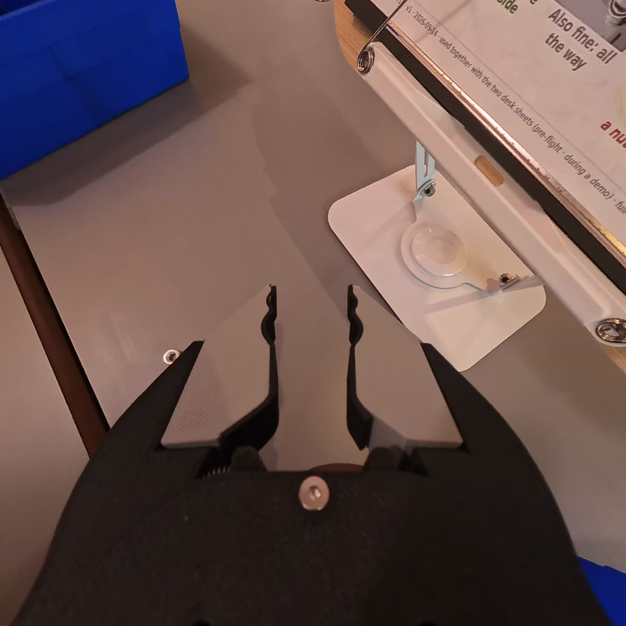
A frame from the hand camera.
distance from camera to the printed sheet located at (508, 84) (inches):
4.9
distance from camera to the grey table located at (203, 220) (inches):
11.1
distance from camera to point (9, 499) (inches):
7.6
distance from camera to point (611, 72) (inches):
4.1
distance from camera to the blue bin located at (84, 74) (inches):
9.7
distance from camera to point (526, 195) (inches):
5.1
